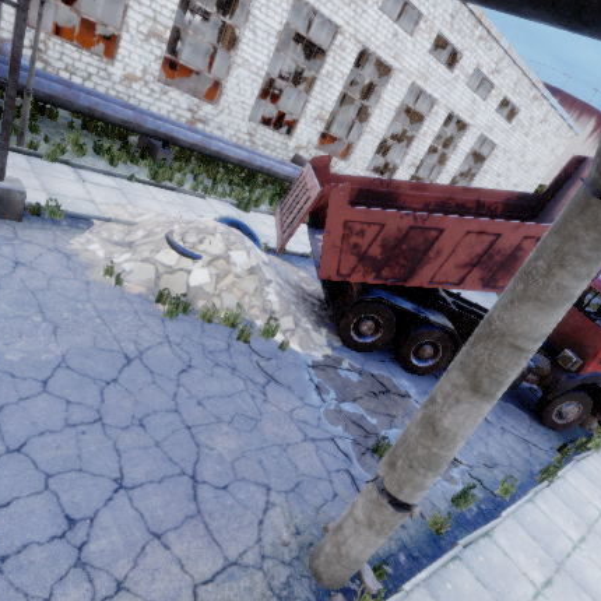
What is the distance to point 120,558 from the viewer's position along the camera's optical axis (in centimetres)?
397

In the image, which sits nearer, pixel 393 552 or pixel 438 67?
pixel 393 552

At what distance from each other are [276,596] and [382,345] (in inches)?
251

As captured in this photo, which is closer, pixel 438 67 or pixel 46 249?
pixel 46 249

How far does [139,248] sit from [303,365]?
4.04 m

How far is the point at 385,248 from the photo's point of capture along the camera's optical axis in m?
8.80

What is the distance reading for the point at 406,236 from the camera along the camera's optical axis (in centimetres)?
876

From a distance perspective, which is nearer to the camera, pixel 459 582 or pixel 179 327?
pixel 459 582

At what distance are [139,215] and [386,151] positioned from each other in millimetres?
35353

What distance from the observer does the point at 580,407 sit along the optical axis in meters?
11.1

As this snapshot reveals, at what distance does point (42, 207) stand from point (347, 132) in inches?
1574

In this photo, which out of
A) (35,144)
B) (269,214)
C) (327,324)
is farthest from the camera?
(269,214)

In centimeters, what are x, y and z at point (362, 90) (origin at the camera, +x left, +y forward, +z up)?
(-586, 4472, 1958)

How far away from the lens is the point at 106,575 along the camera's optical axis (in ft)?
12.4

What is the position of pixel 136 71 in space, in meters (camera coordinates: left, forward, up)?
(6.19, 17.72, 8.46)

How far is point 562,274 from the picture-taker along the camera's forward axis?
9.45 feet

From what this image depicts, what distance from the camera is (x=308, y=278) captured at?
1262cm

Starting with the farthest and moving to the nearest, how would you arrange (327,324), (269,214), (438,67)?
1. (438,67)
2. (269,214)
3. (327,324)

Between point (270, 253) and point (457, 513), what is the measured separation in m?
8.50

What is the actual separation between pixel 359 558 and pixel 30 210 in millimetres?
8606

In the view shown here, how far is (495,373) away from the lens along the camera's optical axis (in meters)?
3.27

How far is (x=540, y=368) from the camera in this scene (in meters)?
11.0

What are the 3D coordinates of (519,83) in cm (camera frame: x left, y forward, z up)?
(-1454, 3163, 1423)
